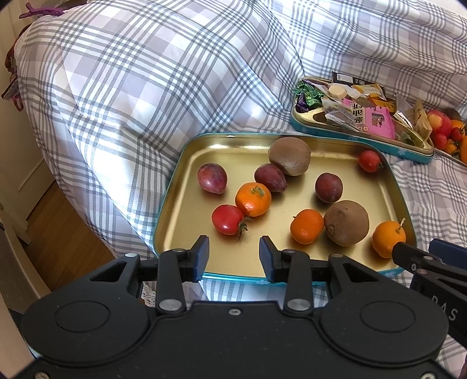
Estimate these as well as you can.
Would swinging the camera left bring the kiwi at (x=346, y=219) closer to the middle of the image?
[A] yes [B] no
=> B
Shove the cherry tomato at (x=227, y=219) toward the kiwi: does it go left or right in this picture?
[A] left [B] right
=> B
